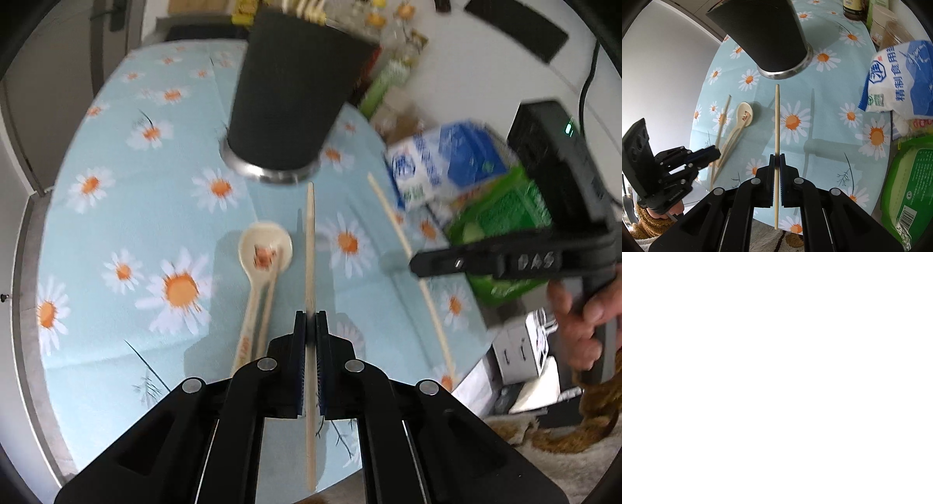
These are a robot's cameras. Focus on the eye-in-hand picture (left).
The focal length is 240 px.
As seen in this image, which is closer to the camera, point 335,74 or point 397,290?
point 335,74

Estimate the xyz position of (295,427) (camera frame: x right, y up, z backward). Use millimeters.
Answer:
(-12, -120, -140)

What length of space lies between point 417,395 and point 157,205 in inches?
8.87

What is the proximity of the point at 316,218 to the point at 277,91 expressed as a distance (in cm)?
12.5

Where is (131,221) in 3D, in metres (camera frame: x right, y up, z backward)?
(-0.156, 0.033, -0.162)

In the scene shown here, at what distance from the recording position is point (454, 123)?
0.26 m

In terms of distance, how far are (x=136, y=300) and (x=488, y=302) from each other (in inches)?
15.84

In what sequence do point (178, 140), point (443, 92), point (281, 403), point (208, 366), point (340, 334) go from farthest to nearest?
1. point (443, 92)
2. point (178, 140)
3. point (340, 334)
4. point (208, 366)
5. point (281, 403)

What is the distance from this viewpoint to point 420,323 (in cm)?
22.0

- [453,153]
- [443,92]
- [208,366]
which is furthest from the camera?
[443,92]

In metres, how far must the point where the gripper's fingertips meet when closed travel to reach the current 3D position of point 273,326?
0.05

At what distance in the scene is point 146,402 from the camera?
0.366 feet

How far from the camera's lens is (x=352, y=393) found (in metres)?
0.07

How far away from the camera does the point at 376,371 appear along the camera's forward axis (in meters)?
0.07

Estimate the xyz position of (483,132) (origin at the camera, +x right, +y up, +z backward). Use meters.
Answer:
(0.241, 0.179, -0.237)

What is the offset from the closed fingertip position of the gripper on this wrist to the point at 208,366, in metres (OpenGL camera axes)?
(-0.070, -0.038, -0.011)

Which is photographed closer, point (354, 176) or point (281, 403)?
point (281, 403)

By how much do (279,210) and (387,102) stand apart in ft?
0.90

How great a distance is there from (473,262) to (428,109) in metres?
0.34

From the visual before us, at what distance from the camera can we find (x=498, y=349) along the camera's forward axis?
130.5 centimetres

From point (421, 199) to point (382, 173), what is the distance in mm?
66

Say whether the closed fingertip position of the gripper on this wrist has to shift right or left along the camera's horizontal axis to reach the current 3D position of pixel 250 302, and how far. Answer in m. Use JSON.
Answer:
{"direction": "left", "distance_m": 0.043}

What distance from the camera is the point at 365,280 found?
21.9 centimetres

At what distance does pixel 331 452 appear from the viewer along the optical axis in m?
0.14

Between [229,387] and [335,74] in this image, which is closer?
[229,387]

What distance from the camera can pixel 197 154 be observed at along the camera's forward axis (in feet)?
0.71

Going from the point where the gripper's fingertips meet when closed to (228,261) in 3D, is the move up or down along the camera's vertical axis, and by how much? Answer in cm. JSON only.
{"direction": "up", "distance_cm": 3.2}
